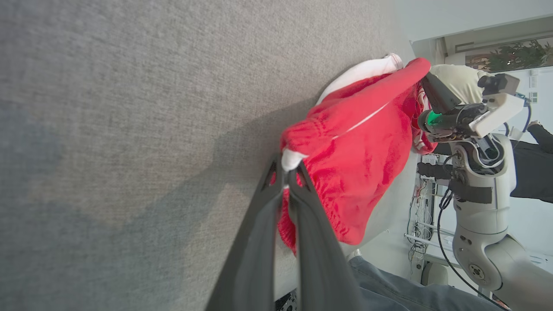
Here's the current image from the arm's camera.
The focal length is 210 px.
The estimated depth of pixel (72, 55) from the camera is 6.8 cm.
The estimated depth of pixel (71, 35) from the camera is 6.7 cm.
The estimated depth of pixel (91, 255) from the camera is 8.1 cm.
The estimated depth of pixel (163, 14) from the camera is 8.7 cm.
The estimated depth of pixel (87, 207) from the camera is 7.8 cm.
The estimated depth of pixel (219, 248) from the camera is 12.7 cm.
